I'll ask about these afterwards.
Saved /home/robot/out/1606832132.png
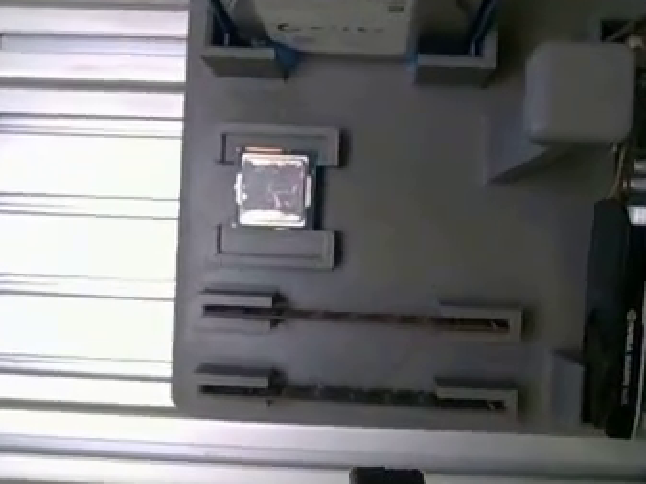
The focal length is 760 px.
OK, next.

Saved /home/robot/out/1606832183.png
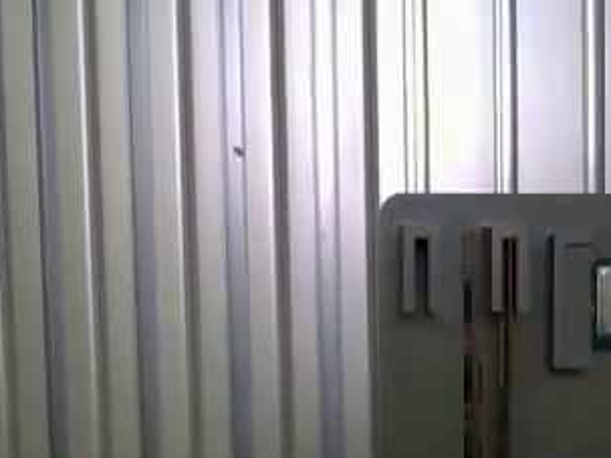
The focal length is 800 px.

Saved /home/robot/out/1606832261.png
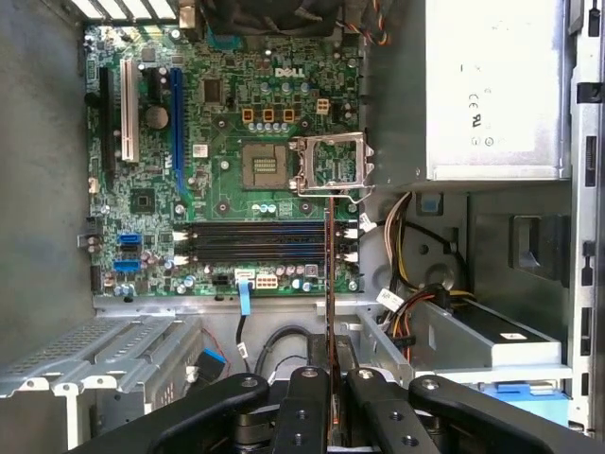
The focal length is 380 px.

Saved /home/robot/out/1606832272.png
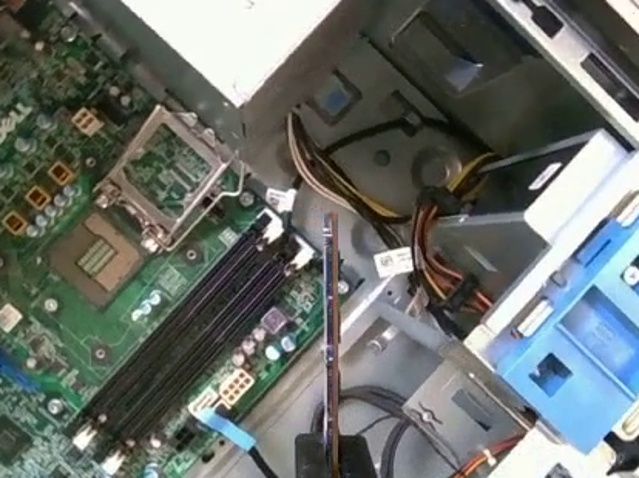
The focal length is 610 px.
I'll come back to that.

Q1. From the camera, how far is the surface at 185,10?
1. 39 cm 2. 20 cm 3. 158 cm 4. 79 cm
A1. 2

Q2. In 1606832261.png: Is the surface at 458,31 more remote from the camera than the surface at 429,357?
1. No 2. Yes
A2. 1

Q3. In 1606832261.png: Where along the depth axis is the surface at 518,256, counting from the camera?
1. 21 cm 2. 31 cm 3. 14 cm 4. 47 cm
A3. 1

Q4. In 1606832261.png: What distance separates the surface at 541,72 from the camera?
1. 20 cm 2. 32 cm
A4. 1

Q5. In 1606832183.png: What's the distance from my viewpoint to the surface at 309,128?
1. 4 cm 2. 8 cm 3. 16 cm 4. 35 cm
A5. 4

